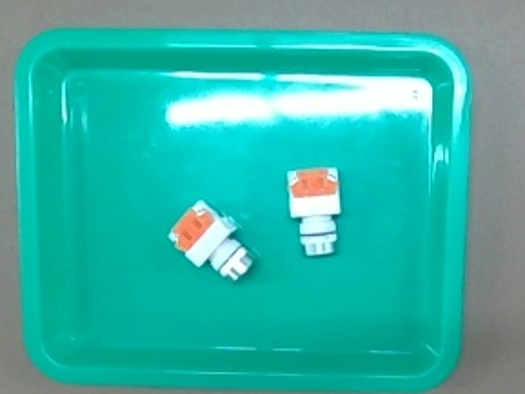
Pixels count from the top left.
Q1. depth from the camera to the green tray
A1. roughly 54 centimeters

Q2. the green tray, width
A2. roughly 33 centimeters

